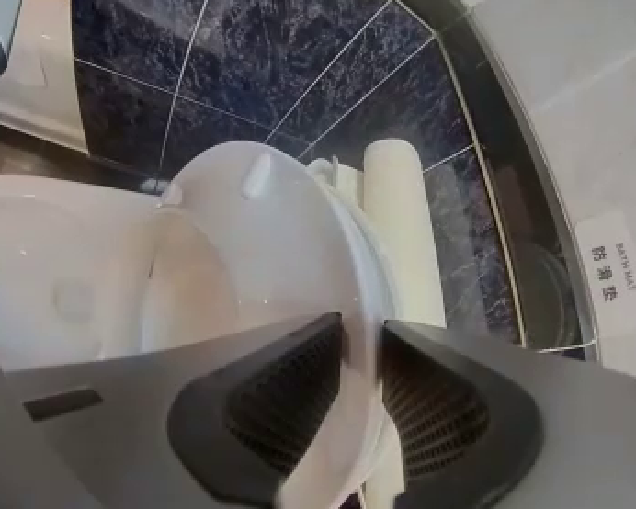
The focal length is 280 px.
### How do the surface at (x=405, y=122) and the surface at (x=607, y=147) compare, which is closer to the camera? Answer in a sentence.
Of the surface at (x=405, y=122) and the surface at (x=607, y=147), nearest the camera position is the surface at (x=607, y=147).

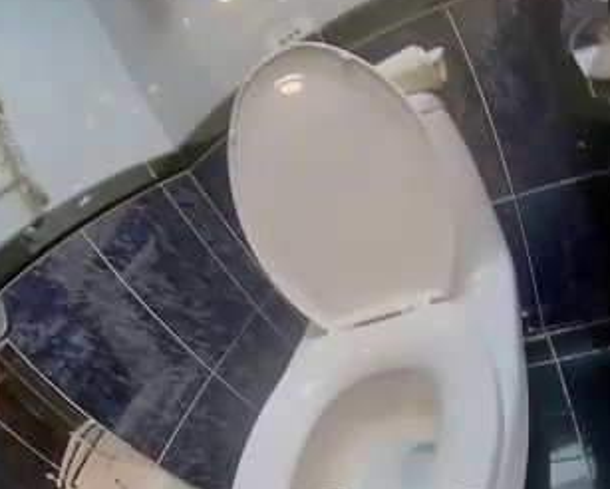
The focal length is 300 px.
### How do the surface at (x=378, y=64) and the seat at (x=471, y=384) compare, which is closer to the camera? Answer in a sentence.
Of the surface at (x=378, y=64) and the seat at (x=471, y=384), nearest the camera position is the seat at (x=471, y=384).

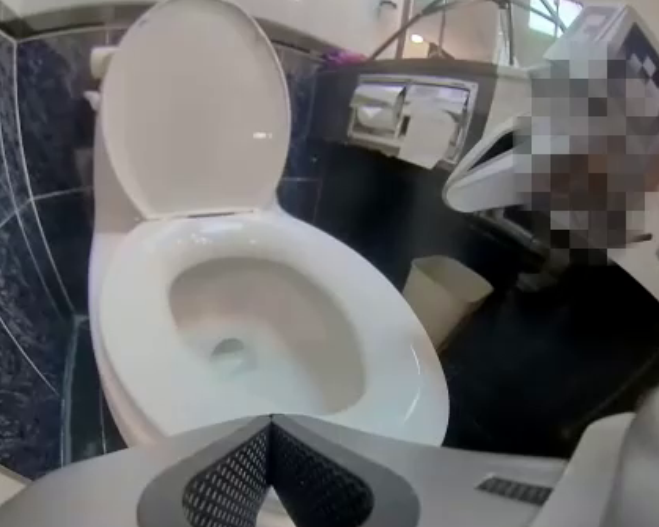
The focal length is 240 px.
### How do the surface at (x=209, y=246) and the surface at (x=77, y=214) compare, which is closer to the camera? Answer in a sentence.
Of the surface at (x=209, y=246) and the surface at (x=77, y=214), nearest the camera position is the surface at (x=209, y=246).

